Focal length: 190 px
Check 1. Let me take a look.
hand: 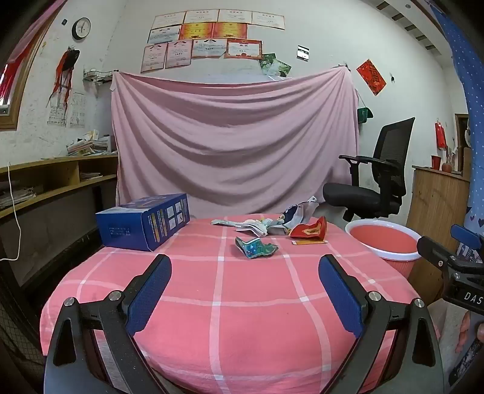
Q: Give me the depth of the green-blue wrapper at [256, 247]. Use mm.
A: 308 millimetres
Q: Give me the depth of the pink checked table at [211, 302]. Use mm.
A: 193 millimetres
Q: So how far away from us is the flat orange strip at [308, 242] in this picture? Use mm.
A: 353 millimetres
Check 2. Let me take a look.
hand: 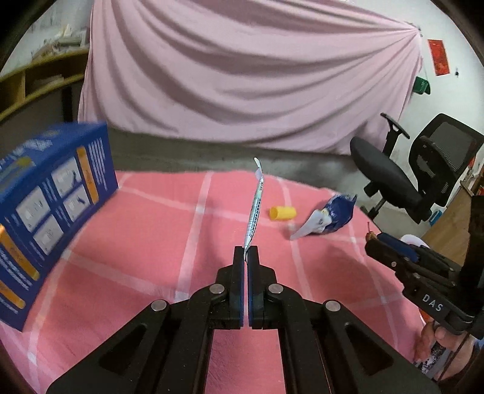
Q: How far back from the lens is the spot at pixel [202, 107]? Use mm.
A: 773 millimetres
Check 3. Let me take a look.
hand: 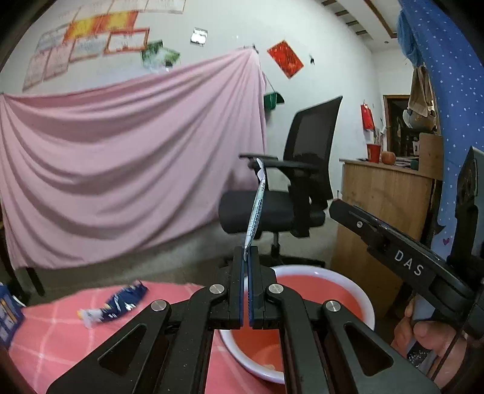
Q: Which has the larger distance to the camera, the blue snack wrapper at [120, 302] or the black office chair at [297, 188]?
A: the black office chair
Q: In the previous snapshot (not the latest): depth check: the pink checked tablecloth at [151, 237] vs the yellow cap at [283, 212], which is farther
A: the yellow cap
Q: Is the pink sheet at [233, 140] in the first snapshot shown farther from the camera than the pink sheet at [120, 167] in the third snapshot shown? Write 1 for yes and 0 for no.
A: 1
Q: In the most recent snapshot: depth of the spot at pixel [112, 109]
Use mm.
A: 692 millimetres
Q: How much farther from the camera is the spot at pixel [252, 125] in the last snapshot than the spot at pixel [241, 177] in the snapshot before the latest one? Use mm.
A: 867 millimetres
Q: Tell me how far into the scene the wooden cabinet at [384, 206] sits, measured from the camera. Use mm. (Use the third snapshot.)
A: 549 millimetres
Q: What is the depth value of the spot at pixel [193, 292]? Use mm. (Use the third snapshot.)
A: 334 millimetres
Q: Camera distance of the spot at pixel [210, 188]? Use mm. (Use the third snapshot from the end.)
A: 1193 millimetres
